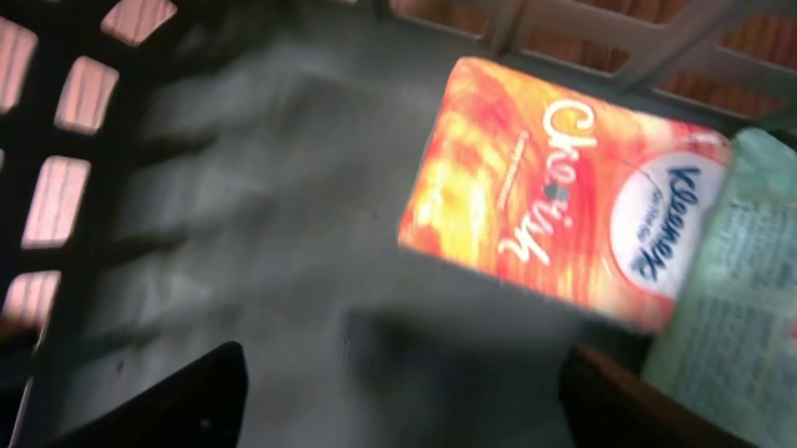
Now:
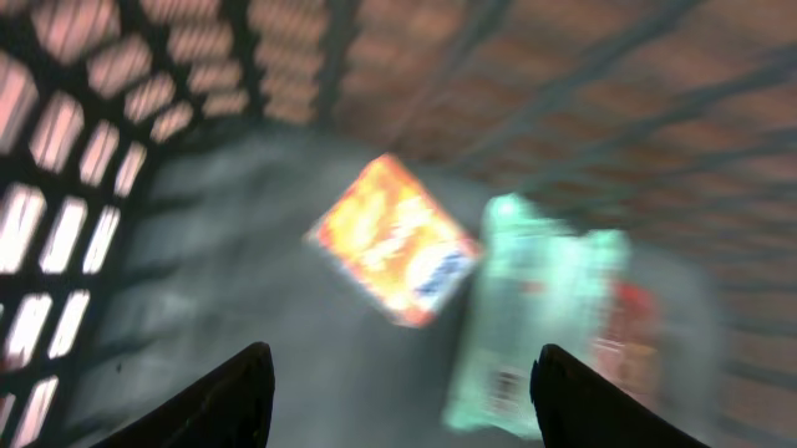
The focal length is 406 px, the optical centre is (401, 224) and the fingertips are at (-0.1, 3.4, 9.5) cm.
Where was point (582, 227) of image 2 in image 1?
out of view
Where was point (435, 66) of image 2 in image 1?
out of view
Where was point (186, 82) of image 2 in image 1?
out of view
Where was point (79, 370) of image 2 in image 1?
[66, 367]
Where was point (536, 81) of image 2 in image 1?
out of view
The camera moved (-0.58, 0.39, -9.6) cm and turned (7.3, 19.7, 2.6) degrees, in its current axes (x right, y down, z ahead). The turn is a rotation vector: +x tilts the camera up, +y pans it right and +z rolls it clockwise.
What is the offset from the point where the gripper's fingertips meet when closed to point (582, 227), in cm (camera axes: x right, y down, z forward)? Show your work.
Same point in image 1: out of view, so can't triangulate
Estimated depth ≈ 25.3 cm
Right of the camera = (x - centre x) * depth / focal length = (582 - 401) * 25.3 / 406 = 11.3 cm
Down from the camera = (y - centre y) * depth / focal length = (227 - 224) * 25.3 / 406 = 0.2 cm
From the fingertips = (right, down, depth) - fingertips = (11.3, 0.2, 25.3) - (-0.1, 3.4, 9.5) = (11.4, -3.2, 15.8) cm
Between the fingers? no
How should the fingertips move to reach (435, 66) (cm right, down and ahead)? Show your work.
Same point in image 1: out of view, so can't triangulate
Estimated depth ≈ 13.7 cm
Right of the camera = (x - centre x) * depth / focal length = (435 - 401) * 13.7 / 406 = 1.1 cm
Down from the camera = (y - centre y) * depth / focal length = (66 - 224) * 13.7 / 406 = -5.3 cm
From the fingertips = (right, down, depth) - fingertips = (1.1, -5.3, 13.7) - (-0.1, 3.4, 9.5) = (1.2, -8.7, 4.2) cm
Between the fingers? no
